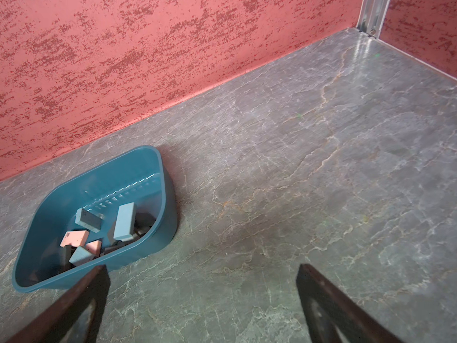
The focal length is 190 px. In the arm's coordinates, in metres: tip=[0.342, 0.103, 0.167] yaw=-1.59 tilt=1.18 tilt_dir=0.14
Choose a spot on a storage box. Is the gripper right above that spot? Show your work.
Storage box: pixel (138, 255)
Spot straight below the gripper: (255, 310)
Error right in the picture ≈ -0.138 m
Error up in the picture ≈ 0.056 m
Picture right, in the arm's axes = (cos(yaw), sin(yaw)) = (cos(-1.59), sin(-1.59)) = (-0.019, -1.000)
Picture up, in the arm's axes = (-sin(yaw), cos(yaw)) = (1.000, -0.019)
Move = error right × picture right + error up × picture up = -0.138 × (-0.019, -1.000) + 0.056 × (1.000, -0.019) = (0.059, 0.137) m
Goal = tip + move = (0.342, 0.103) + (0.059, 0.137) = (0.401, 0.240) m
Length of the move = √(0.059² + 0.137²) = 0.149 m
Lined up (within 0.02 m)? 0.149 ≥ 0.02, so no
